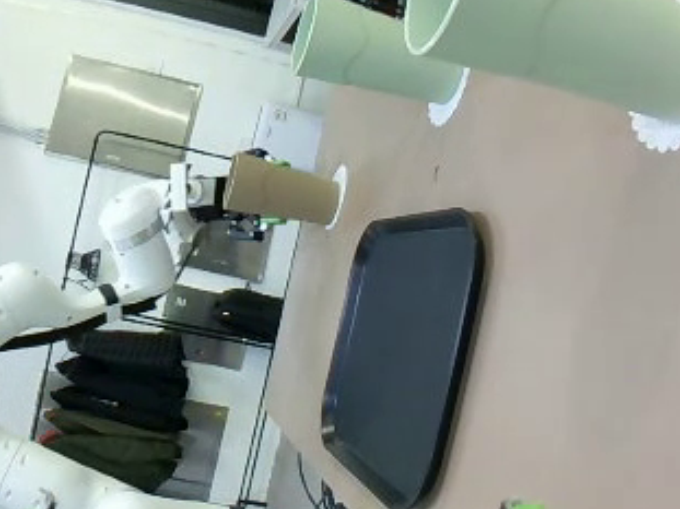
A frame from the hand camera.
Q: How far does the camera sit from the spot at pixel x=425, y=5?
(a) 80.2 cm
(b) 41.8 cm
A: (b)
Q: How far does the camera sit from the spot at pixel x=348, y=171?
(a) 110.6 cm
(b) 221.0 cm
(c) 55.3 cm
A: (a)
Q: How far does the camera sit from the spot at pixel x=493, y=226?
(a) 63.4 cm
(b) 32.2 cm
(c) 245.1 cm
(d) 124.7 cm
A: (a)
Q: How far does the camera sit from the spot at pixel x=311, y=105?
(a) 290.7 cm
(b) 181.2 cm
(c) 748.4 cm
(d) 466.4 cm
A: (d)
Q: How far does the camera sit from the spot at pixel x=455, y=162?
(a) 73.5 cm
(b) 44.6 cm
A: (a)
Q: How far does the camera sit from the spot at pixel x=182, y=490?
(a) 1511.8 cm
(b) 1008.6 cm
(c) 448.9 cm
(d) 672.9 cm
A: (c)
